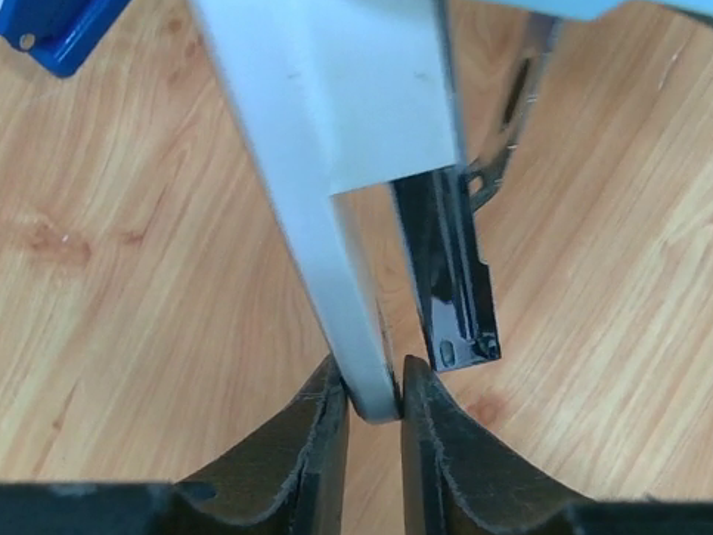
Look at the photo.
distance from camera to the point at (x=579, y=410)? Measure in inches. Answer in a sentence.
The point at (x=579, y=410) has a depth from the camera of 8.4 inches.
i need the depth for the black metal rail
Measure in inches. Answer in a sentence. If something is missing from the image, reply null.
The black metal rail is at a depth of 4.3 inches.
